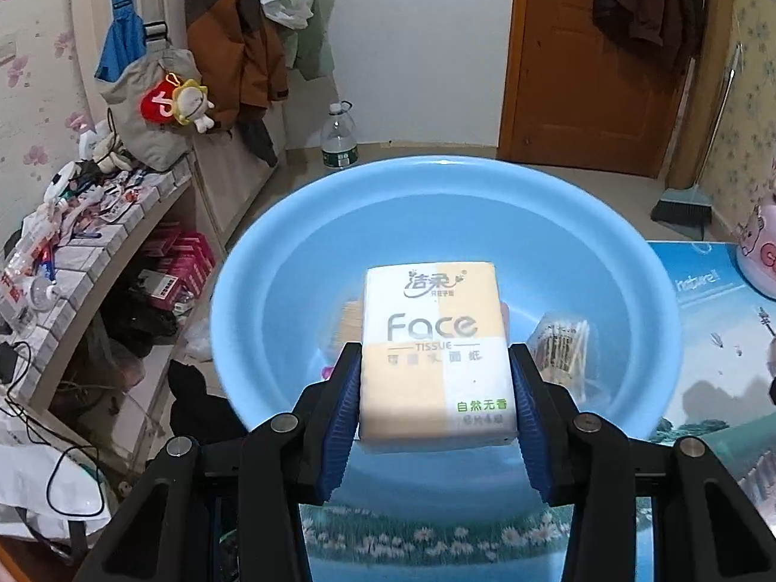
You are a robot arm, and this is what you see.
The horizontal direction the blue basin at pixel column 646, row 272 must move in the image to reach the tissue pack is left.
The depth of the tissue pack relative to the blue basin at pixel column 646, row 272, from the camera's perspective: closer.
